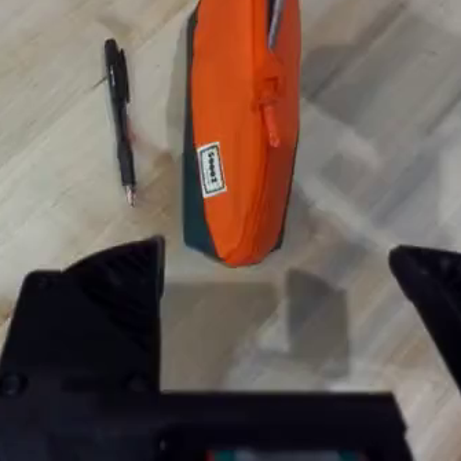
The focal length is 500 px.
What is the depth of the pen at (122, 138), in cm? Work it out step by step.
Physical span ≈ 13.8 cm
Edges: (113, 38), (128, 201)
Span in pixels = √((128 − 113)² + (201 − 38)²) = 164 px
Distance = focal length × physical span ÷ span in pixels = 500 × 13.8 ÷ 164 = 42.1 cm
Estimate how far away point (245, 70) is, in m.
0.323
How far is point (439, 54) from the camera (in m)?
0.441
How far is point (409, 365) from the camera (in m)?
0.376
